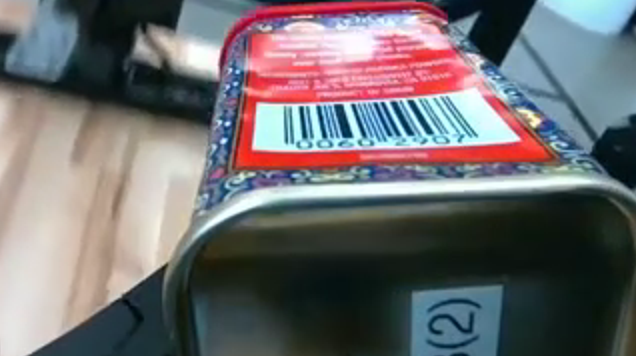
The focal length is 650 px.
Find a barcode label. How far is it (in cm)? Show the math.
Location: (437, 121)
Edge pixels: (254, 129), (499, 115)
Size in the image = √((499 − 254)² + (129 − 115)²) = 245 px
True size ≈ 2.9 cm
Depth = focal length × true size / size in the image = 650 × 2.9 / 245 = 7.7 cm
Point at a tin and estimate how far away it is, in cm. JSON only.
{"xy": [415, 279], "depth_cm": 6.1}
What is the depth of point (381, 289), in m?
0.061
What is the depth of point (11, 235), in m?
0.475
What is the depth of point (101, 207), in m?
0.528
